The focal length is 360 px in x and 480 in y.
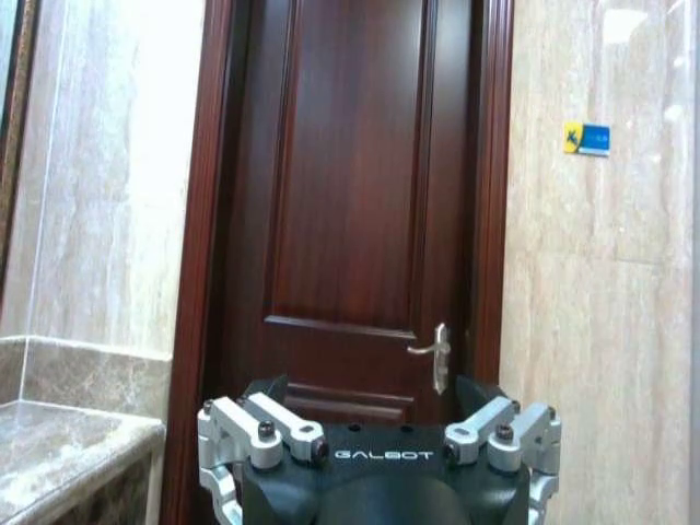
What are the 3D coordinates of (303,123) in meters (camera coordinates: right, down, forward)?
(-0.150, -0.316, 1.032)

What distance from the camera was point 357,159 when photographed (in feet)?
3.370

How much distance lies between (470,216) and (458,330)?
23.8 centimetres

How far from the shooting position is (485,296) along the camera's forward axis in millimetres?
896

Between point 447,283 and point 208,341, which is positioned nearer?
point 208,341

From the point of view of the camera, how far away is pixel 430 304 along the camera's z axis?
100.4cm

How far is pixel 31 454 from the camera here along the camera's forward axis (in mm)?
686

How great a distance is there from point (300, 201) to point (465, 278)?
486 mm

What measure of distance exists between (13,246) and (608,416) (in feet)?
4.891

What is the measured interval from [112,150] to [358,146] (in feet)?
2.151

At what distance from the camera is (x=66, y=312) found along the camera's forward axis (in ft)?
2.965

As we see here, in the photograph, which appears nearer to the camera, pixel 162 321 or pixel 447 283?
pixel 162 321

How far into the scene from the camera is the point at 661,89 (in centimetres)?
95.1

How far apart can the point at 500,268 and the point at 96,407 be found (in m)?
1.035

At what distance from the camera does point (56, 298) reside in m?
0.906

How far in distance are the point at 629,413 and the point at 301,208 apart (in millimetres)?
944

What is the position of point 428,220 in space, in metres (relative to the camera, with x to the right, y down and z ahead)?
(0.207, -0.103, 1.018)

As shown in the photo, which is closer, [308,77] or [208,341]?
[208,341]

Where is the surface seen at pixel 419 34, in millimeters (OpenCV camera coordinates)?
(188, -516, 1046)

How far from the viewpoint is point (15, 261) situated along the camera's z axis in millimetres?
859

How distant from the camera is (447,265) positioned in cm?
101.1
